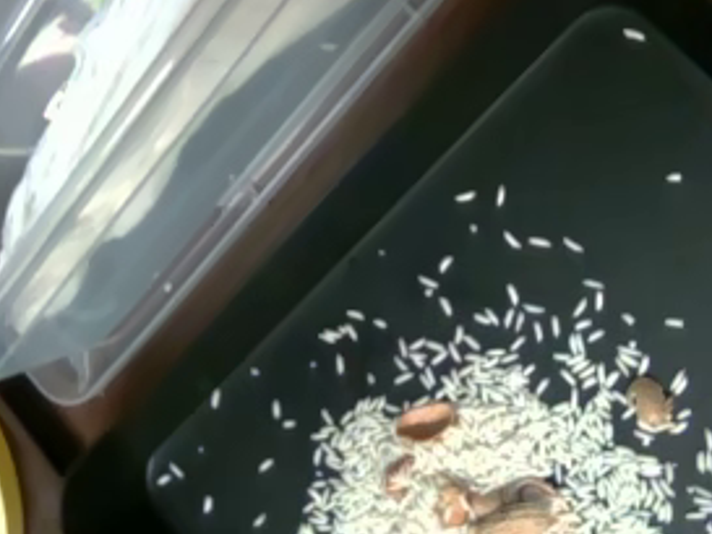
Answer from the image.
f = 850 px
Between the surface at (233, 280) and the surface at (666, 444), which is at greater depth?
Answer:
The surface at (233, 280) sits farther back.
What's the depth to the surface at (562, 259)? Measure in metres.
Answer:
The depth is 0.264 metres.
Please report the distance between the lens and the surface at (340, 222). Measure in metres.
Answer:
About 0.290 metres.
i need the depth for the surface at (350, 126)
Measure in metres.
Answer:
I'd say 0.287 metres.
How far would I have to move to get from the surface at (350, 126) to the surface at (525, 311) in a straight line? Measure in metres.
Answer:
Close to 0.085 metres.
the depth at the surface at (525, 311)? Measure in metres.
Answer:
Close to 0.269 metres.
